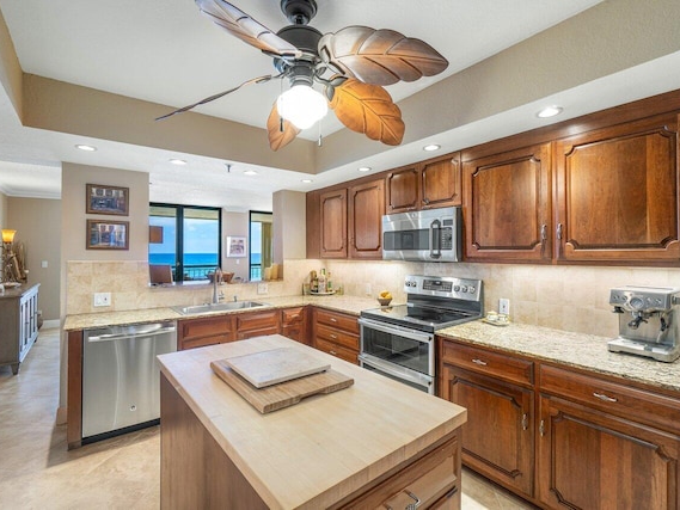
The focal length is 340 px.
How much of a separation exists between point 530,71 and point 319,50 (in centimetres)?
117

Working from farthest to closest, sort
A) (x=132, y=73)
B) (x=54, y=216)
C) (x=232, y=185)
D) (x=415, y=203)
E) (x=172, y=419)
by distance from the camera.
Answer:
(x=54, y=216) → (x=232, y=185) → (x=415, y=203) → (x=132, y=73) → (x=172, y=419)

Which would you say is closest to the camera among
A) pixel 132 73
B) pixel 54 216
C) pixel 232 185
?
pixel 132 73

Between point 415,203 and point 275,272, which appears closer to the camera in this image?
point 415,203

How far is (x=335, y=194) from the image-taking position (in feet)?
12.4

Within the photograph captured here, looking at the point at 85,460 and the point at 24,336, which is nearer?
the point at 85,460

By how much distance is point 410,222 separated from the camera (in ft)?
9.29

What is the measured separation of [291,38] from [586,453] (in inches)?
93.9

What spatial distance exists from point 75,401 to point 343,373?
2.30 m

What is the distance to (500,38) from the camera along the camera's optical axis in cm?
173

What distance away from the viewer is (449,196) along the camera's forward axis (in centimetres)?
258

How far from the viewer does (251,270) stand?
815cm

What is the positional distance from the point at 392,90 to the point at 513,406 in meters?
2.13

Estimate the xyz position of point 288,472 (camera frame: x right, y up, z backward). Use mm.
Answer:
(-119, -506, -786)

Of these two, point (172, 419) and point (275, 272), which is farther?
point (275, 272)

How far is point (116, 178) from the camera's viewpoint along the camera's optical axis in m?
3.14

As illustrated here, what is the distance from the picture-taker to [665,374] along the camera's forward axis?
144cm

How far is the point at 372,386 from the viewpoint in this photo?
1295mm

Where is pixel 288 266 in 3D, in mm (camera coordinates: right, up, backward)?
(-628, -146, -4146)

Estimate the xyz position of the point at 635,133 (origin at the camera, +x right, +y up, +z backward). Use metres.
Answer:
(1.52, 0.63, -1.70)

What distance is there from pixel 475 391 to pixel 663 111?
1772 mm

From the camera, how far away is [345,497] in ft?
2.60

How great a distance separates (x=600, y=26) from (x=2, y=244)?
7524mm
